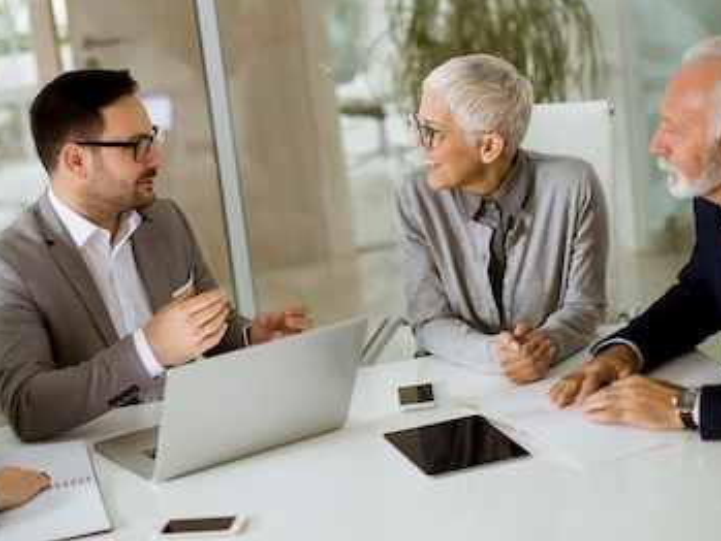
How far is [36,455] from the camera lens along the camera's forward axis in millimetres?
2487

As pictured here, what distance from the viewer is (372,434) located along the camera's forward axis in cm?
244

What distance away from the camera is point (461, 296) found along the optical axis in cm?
309

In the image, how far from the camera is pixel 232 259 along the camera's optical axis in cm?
486

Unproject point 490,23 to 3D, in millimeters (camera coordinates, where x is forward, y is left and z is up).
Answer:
(4890, -427, 811)

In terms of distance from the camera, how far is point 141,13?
4.62m

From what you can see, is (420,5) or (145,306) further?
(420,5)

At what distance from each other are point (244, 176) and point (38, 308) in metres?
2.06

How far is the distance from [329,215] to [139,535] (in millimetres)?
2901

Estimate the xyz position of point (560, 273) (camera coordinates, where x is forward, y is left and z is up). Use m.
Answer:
(3.08, -0.41, -0.01)

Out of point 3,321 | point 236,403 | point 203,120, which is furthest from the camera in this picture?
point 203,120

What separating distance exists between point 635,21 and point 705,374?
2672 millimetres

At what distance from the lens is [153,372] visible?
2597 millimetres

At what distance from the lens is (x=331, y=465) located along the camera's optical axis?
2.32 m

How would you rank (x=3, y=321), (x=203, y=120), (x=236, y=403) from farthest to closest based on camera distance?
(x=203, y=120) → (x=3, y=321) → (x=236, y=403)

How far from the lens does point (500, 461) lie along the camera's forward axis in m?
2.27

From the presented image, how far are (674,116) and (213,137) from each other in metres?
2.43

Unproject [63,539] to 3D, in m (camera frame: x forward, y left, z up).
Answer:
(2.12, 0.42, -0.38)

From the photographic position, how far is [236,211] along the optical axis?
15.9 feet

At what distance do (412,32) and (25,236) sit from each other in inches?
89.7

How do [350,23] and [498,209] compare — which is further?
[350,23]

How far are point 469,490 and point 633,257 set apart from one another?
10.5 feet
